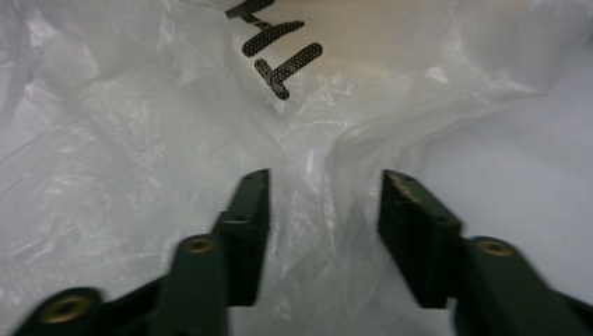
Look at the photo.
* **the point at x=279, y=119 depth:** 16.7 cm
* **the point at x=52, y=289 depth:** 12.3 cm
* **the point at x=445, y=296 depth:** 7.6 cm
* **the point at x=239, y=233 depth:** 7.2 cm
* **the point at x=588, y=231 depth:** 13.5 cm
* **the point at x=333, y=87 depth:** 17.1 cm
